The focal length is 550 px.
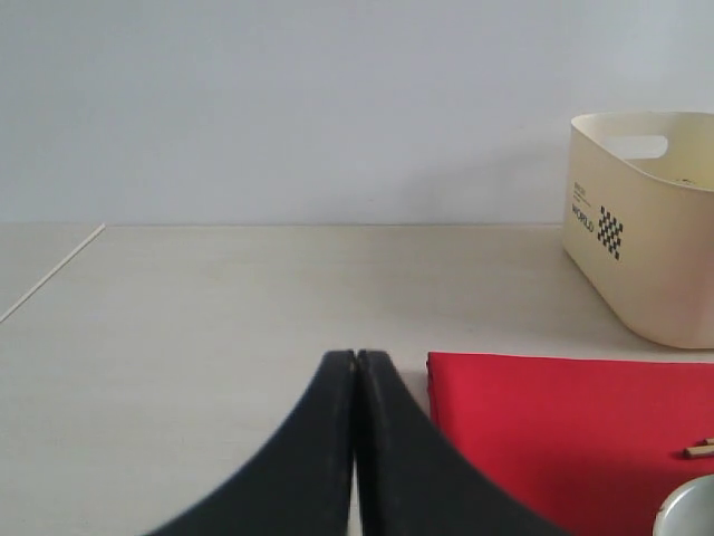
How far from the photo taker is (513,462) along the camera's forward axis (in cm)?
34.0

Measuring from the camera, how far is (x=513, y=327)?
1.595 ft

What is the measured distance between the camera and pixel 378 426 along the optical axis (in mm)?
86

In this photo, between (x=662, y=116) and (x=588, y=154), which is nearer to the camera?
(x=588, y=154)

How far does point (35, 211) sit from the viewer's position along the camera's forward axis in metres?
0.730

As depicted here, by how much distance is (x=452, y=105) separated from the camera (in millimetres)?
631

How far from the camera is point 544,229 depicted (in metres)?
0.674

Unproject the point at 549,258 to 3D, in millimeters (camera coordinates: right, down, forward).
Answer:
(213, 17, 603)

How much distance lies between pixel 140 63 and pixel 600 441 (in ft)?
1.932

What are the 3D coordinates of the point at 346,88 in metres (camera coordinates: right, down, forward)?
(-0.010, -0.177, 0.630)

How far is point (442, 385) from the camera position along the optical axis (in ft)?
1.306

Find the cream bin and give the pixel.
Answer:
[647, 223]

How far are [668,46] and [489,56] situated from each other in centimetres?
18.9

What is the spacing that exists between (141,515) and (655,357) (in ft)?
1.296

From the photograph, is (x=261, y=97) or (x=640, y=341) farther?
(x=261, y=97)

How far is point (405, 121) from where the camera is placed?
64.4 centimetres

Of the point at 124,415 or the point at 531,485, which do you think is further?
the point at 124,415

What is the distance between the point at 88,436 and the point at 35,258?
33.1 cm
